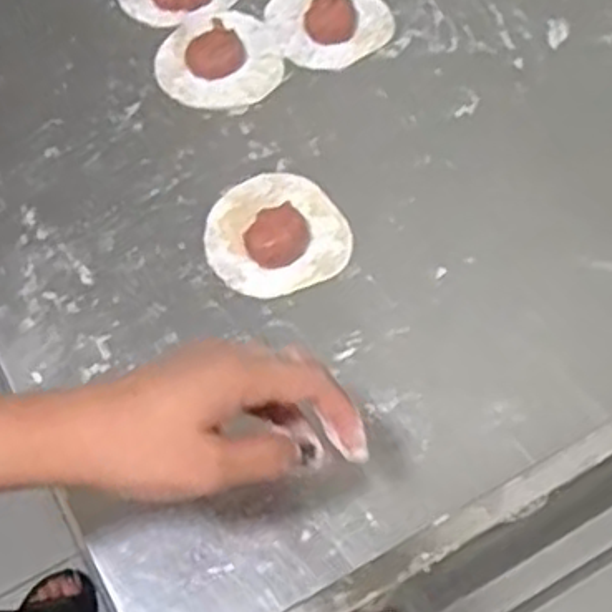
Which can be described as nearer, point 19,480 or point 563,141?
point 19,480

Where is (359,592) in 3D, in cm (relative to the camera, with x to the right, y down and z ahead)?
(2.4, 12.9, 43.7)

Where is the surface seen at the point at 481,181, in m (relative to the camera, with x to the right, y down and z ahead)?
(0.107, -0.076, 0.594)

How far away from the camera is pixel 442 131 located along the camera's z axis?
61.3 cm

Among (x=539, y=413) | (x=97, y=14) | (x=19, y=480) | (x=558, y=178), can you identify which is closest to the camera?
(x=19, y=480)

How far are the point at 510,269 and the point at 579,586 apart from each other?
179 mm

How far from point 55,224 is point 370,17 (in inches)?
9.97

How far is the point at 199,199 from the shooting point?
23.23 inches

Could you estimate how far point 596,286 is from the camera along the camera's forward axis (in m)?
0.564

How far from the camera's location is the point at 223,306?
1.826 ft

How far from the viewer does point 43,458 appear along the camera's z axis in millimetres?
372

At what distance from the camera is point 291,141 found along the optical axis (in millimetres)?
613

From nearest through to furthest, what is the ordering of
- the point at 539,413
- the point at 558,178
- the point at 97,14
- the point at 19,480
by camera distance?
1. the point at 19,480
2. the point at 539,413
3. the point at 558,178
4. the point at 97,14

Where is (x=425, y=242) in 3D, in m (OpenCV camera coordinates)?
(0.070, -0.037, 0.575)

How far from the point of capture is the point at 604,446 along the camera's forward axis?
46.9 centimetres

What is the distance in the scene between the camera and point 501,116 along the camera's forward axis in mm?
618

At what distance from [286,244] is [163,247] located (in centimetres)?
7.3

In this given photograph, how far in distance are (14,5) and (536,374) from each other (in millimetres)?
432

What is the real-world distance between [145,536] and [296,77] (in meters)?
0.312

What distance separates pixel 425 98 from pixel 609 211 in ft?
0.445

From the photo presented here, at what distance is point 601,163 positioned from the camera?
603 mm

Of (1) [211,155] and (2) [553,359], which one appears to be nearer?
(2) [553,359]

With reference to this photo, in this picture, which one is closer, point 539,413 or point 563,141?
point 539,413
